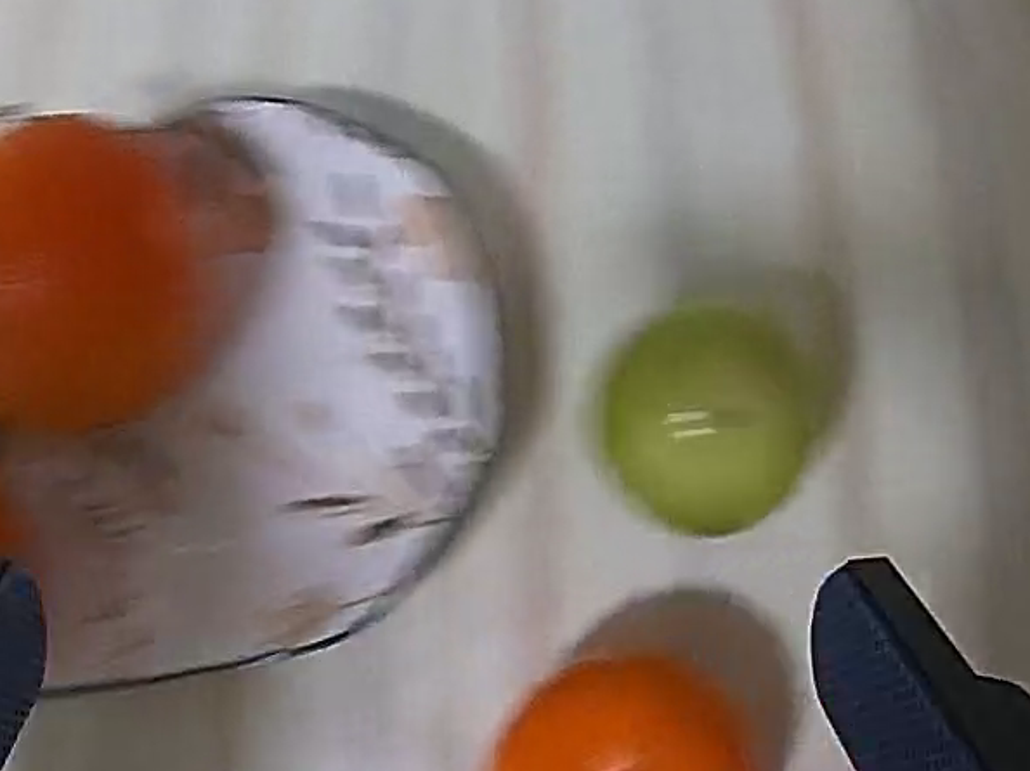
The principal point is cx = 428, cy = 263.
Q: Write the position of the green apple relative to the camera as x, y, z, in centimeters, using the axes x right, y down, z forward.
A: 5.9, 2.9, 22.1
